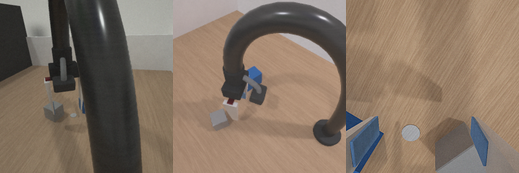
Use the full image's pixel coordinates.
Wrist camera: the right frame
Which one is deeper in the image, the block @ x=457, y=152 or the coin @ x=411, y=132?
The coin.
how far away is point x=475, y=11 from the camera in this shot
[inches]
Around 6.3 in.
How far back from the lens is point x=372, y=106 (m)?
Around 0.188 m.
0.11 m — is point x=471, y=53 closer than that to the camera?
No.
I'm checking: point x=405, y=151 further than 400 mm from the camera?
No.
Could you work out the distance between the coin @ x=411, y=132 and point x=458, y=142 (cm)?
Around 6.6 cm.
